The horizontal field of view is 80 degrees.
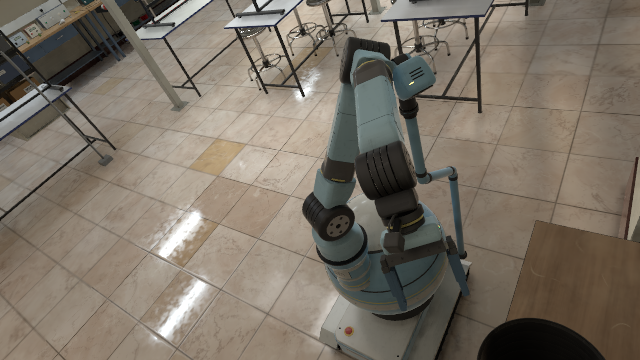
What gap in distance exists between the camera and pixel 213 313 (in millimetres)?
2343

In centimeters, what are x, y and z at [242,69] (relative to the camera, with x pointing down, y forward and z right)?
(-134.2, 466.8, -94.2)

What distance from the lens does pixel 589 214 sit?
2.03 metres

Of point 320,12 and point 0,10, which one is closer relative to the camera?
point 320,12

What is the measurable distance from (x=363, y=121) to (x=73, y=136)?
17.332 feet

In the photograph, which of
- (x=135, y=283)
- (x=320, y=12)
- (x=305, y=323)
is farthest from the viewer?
(x=320, y=12)

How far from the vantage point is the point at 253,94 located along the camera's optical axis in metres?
4.13

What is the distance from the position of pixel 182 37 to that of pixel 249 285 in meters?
5.20

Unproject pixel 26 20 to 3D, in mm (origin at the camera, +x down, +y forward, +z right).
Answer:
(-2420, 5829, -4453)

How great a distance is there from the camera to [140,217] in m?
3.25

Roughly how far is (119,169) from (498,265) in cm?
358.5

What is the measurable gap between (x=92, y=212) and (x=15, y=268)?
737 millimetres

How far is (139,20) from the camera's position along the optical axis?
7.08 m

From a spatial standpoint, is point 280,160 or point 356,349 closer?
point 356,349

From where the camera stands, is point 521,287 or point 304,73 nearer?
point 521,287

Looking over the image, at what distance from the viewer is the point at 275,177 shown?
3.05m

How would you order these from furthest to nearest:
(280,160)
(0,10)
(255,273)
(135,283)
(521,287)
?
(0,10), (280,160), (135,283), (255,273), (521,287)

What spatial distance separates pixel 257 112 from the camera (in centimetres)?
384.5

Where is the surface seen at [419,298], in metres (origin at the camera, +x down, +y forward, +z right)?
(0.458, 1.484, 0.384)

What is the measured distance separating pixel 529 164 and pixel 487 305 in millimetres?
989

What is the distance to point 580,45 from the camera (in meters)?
3.00

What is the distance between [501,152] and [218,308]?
6.746 feet

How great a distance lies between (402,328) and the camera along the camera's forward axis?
171.6cm
